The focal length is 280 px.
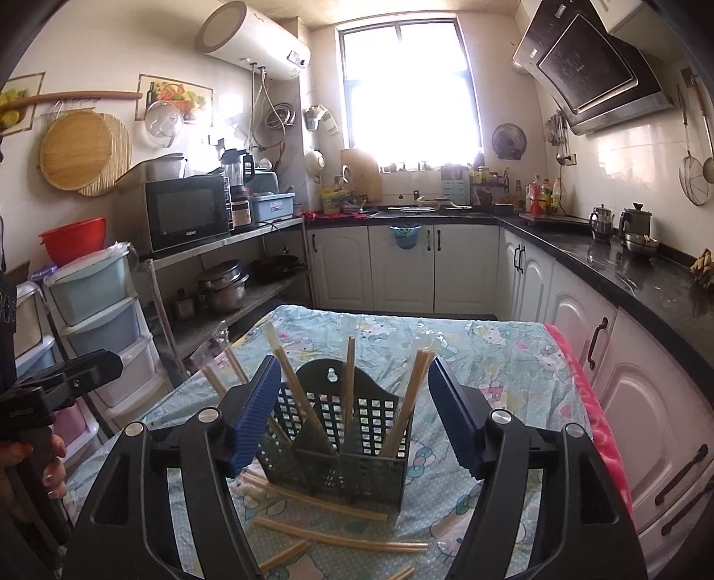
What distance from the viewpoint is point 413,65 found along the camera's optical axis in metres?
1.716

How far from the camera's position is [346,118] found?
198.7cm

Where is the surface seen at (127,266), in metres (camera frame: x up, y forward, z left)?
(0.092, 0.696, 0.776)

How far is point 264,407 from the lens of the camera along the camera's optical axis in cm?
9.1

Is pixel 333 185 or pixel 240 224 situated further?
pixel 333 185

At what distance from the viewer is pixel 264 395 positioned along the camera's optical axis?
0.308 ft

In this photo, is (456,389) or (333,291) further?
(333,291)

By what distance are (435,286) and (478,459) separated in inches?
66.77

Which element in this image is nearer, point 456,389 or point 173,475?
point 456,389

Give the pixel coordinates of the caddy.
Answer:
(339,442)

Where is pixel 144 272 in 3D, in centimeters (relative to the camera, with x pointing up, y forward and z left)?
(7.1, 74.3, 72.6)

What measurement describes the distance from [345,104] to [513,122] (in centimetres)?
141.2

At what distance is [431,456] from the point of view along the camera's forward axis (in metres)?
0.304

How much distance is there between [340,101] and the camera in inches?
75.54

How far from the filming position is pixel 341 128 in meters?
2.009

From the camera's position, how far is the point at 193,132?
117.0 centimetres

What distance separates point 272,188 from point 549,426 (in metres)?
1.865

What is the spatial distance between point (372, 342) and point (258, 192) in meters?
1.450
